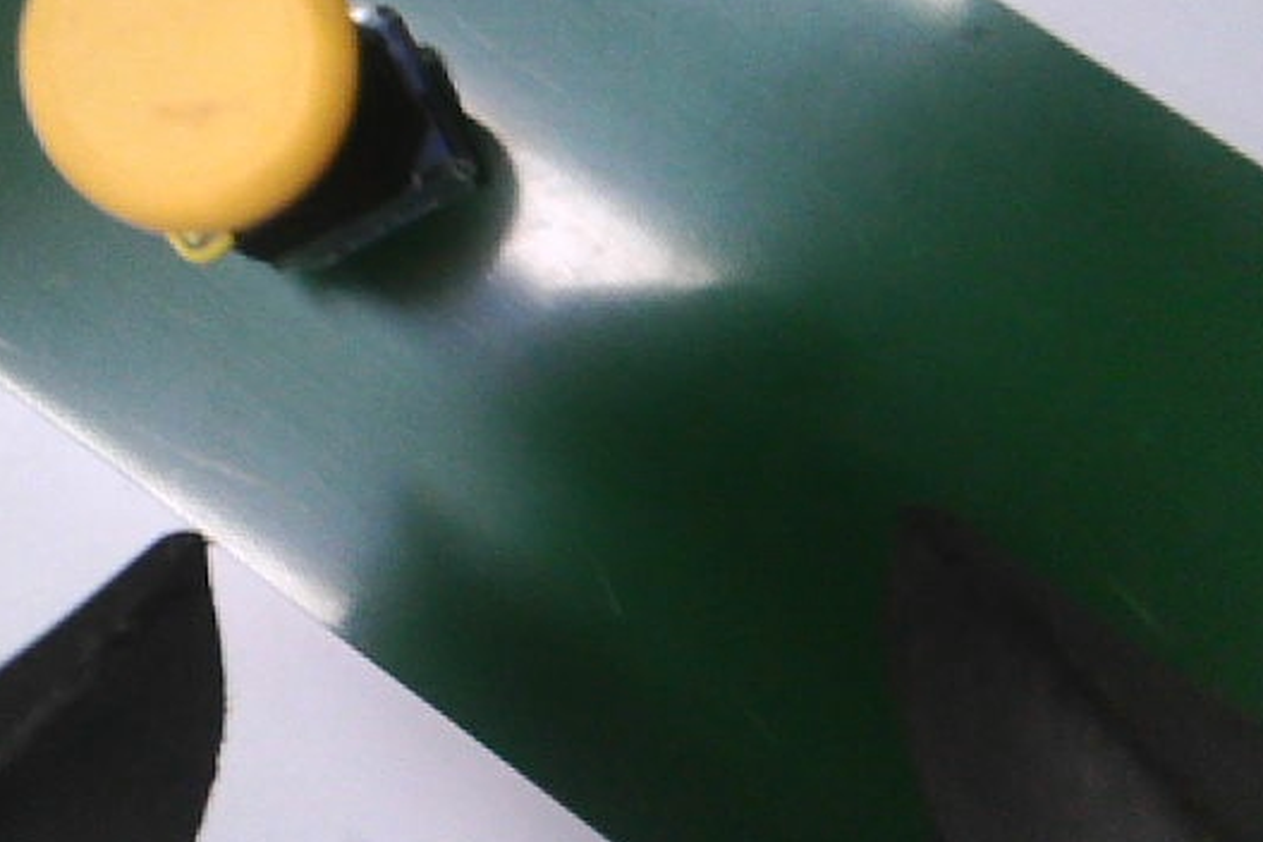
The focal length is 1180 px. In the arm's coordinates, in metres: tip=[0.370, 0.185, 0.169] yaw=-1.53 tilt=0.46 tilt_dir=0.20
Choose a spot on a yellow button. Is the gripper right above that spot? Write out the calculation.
Yellow button: pixel (187, 32)
Spot straight below the gripper: (609, 529)
Gap right in the picture ≈ -0.031 m
Gap up in the picture ≈ 0.054 m
Picture right, in the arm's axes = (cos(yaw), sin(yaw)) = (cos(-1.53), sin(-1.53)) = (0.041, -0.999)
Picture up, in the arm's axes = (-sin(yaw), cos(yaw)) = (0.999, 0.041)
Move = gap right × picture right + gap up × picture up = -0.031 × (0.041, -0.999) + 0.054 × (0.999, 0.041) = (0.053, 0.033) m
Target = tip + move = (0.370, 0.185) + (0.053, 0.033) = (0.423, 0.218) m
Distance to move = √(0.053² + 0.033²) = 0.062 m
Lined up (within 0.02 m)? 0.062 ≥ 0.02, so no
